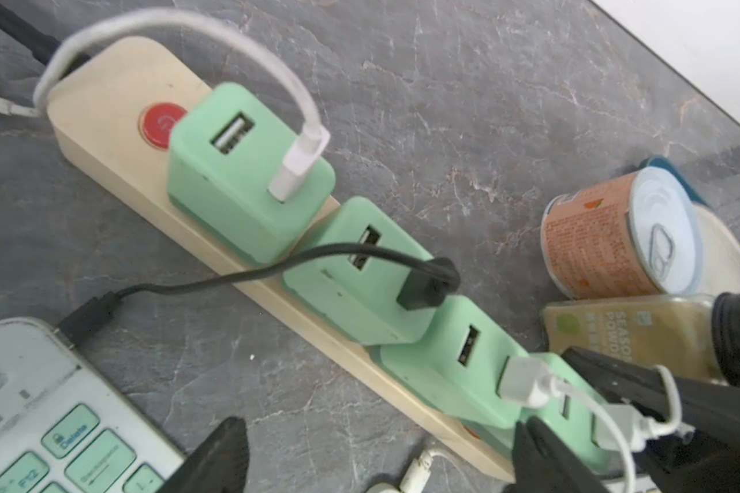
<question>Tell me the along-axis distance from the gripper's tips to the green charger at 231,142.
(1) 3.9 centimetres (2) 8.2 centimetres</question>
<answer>(1) 3.9 centimetres</answer>
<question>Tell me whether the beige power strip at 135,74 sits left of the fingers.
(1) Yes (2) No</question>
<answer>(1) Yes</answer>
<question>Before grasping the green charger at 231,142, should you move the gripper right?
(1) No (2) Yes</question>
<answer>(1) No</answer>
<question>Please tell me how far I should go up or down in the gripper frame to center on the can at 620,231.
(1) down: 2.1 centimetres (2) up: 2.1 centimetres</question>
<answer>(1) down: 2.1 centimetres</answer>
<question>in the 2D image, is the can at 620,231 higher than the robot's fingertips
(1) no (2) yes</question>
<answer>(2) yes</answer>
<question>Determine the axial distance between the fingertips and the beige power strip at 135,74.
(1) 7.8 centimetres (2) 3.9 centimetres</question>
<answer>(1) 7.8 centimetres</answer>
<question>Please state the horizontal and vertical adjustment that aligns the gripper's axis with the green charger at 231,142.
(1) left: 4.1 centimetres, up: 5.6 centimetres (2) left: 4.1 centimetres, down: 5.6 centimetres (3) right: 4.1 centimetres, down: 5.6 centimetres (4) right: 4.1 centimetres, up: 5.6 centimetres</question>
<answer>(1) left: 4.1 centimetres, up: 5.6 centimetres</answer>
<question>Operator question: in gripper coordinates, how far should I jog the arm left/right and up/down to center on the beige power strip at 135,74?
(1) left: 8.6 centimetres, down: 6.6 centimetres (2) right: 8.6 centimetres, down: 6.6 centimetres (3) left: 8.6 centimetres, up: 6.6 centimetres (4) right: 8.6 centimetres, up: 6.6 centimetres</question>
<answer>(3) left: 8.6 centimetres, up: 6.6 centimetres</answer>
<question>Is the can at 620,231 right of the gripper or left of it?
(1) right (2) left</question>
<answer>(1) right</answer>
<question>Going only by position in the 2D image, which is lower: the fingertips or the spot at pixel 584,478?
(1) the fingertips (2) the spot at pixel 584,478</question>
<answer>(2) the spot at pixel 584,478</answer>
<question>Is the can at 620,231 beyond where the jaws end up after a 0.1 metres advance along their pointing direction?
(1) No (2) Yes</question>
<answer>(2) Yes</answer>
